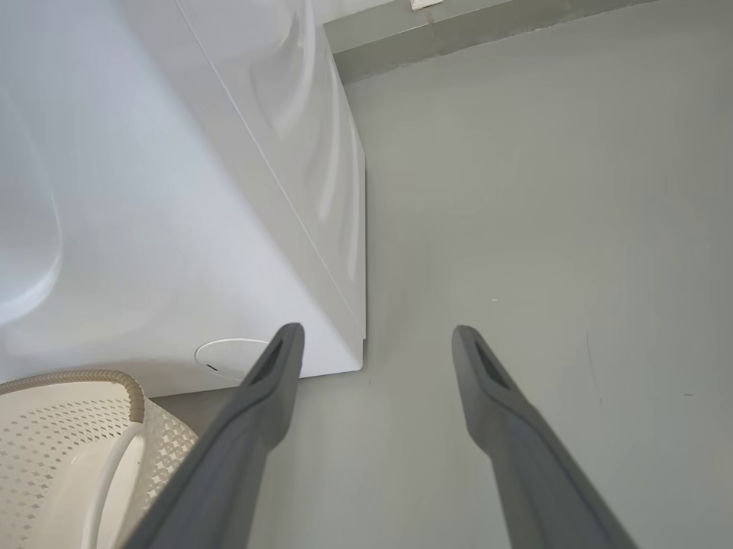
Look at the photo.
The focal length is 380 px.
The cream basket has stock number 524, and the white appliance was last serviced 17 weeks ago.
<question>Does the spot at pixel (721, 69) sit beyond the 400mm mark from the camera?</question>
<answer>yes</answer>
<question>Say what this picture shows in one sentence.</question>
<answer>Two grey gripper fingers reach over a plain grey floor, next to the corner of a white appliance and a cream perforated basket.</answer>
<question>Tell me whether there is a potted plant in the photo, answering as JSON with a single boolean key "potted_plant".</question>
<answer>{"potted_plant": false}</answer>
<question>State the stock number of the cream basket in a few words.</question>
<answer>Stock number 524</answer>
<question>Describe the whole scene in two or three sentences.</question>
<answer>A white appliance with moulded side panels stands on a smooth grey floor at the upper left, with a cream perforated basket at the lower left. Two grey gripper fingers extend up from the bottom edge, with nothing held between them. The floor to the right is mostly bare, and a grey raised edge runs along the top.</answer>
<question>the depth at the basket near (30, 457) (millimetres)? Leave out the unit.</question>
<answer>449</answer>
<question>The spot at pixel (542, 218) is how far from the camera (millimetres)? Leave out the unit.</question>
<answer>468</answer>
